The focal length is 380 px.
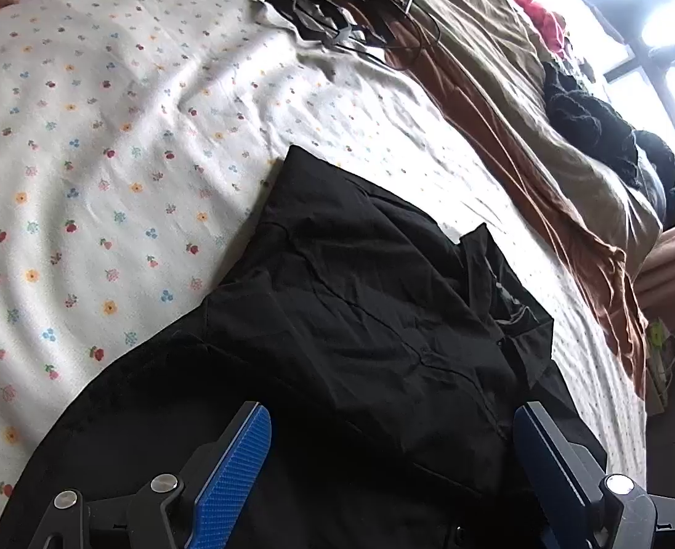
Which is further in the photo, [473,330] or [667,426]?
[667,426]

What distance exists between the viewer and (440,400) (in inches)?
9.59

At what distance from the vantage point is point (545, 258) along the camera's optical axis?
555mm

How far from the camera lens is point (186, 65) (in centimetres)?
26.1

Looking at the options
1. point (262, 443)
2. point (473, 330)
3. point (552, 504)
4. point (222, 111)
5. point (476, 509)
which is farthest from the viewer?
point (473, 330)

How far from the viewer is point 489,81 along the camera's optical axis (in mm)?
611

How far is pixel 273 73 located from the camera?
1.091 ft

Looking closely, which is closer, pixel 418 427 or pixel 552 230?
pixel 418 427

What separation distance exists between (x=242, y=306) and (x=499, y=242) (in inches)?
15.45

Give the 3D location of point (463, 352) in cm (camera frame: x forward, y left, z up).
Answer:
(28.4, -10.0, -6.2)

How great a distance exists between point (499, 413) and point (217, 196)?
28.7 centimetres

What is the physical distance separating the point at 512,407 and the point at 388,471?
16.6 cm

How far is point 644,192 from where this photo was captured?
105.2cm

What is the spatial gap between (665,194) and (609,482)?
1891 mm

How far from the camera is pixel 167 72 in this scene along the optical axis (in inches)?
9.60

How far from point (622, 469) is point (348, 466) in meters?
0.640

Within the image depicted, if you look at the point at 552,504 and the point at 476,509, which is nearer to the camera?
the point at 552,504

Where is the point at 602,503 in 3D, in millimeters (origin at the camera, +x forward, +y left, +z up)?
(55, -55, -49)

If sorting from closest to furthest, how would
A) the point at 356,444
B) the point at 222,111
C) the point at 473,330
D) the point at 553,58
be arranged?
1. the point at 356,444
2. the point at 222,111
3. the point at 473,330
4. the point at 553,58

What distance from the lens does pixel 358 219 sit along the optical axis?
0.268 metres

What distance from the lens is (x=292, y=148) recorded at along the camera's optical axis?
11.40 inches

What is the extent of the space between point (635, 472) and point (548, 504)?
2.625 ft

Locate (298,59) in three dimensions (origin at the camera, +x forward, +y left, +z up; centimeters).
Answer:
(37.0, 5.0, 23.8)
